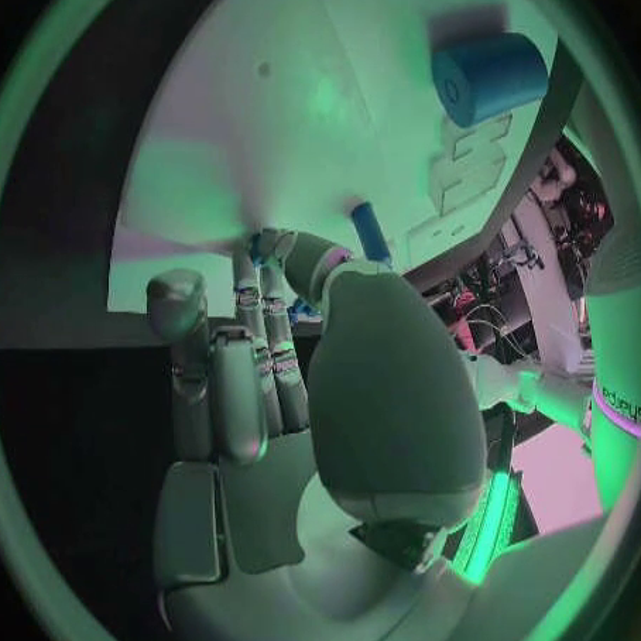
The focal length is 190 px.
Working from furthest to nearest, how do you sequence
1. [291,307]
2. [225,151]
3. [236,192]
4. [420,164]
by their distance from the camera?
[291,307] → [420,164] → [236,192] → [225,151]

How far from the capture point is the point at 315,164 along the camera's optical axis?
8.8 cm

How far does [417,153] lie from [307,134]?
3.10 inches

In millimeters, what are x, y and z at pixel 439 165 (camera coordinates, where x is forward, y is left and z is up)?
(110, -91, 94)

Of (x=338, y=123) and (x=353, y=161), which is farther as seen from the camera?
(x=353, y=161)

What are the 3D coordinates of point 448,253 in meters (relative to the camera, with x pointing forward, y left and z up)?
(0.337, -0.267, 0.111)

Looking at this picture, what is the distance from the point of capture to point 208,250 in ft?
0.352

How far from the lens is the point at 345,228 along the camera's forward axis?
0.148 m

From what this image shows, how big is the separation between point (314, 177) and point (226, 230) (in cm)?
5.7

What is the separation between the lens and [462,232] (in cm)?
24.6

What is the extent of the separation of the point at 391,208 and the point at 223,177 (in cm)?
13.4

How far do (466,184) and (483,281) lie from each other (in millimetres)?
652

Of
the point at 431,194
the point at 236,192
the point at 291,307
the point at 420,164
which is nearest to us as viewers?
the point at 236,192

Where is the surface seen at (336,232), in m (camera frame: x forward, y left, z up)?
(0.149, -0.013, 0.058)

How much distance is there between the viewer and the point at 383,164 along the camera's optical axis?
10.2 cm

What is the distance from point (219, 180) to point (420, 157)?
0.414ft

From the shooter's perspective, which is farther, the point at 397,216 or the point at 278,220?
the point at 397,216

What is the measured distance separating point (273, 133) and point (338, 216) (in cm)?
7.5

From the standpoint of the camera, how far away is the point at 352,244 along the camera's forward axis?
0.178 meters

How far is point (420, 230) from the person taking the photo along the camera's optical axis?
194 millimetres

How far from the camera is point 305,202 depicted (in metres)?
0.109

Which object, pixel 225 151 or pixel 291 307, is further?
pixel 291 307

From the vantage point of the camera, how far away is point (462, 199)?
0.136m
